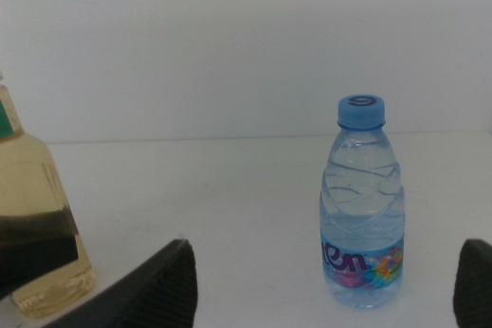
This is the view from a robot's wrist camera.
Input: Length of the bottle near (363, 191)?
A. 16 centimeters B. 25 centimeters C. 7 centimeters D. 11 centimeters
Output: A.
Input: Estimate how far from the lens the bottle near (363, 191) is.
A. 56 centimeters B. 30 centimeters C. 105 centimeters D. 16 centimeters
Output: B.
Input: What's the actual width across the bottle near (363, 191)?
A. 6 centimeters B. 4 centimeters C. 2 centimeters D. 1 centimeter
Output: A.
